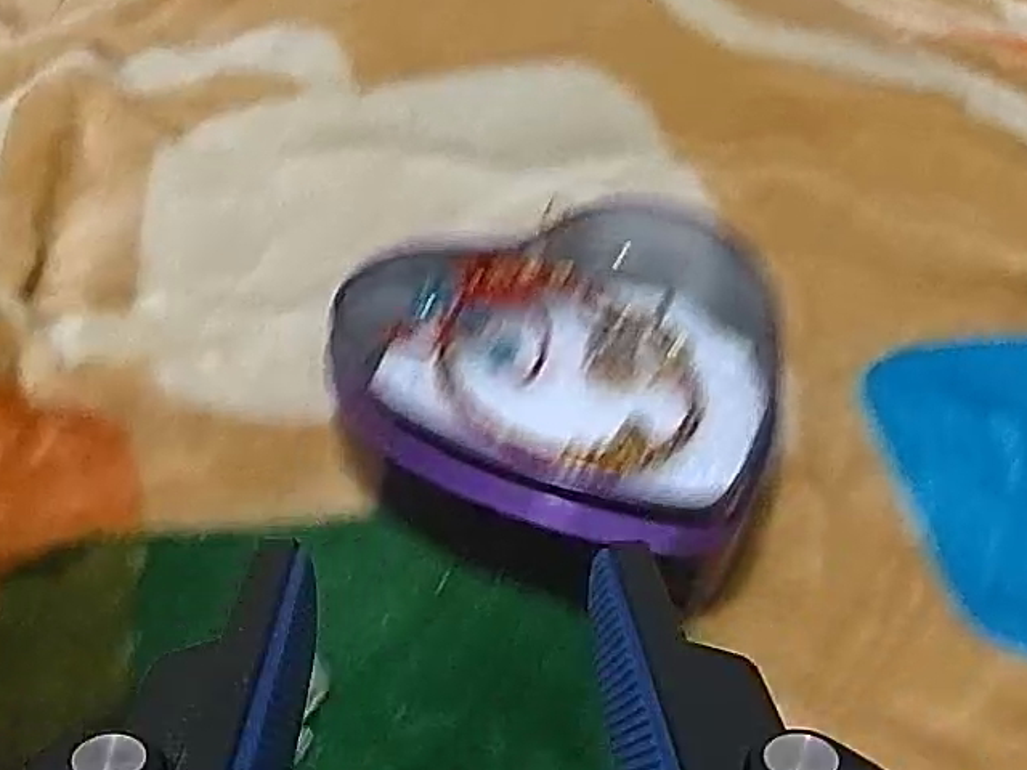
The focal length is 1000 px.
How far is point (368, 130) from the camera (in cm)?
31.8
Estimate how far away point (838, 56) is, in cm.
32.6
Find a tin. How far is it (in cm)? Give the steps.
Location: (552, 390)
Opposite edges: (329, 334), (780, 409)
Apparent size = sqrt((780 - 329)^2 + (409 - 334)^2) = 457 px
Real size ≈ 9.6 cm
Depth = focal length * real size / apparent size = 1000 * 9.6 / 457 = 21.0 cm
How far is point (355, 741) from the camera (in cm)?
17.6
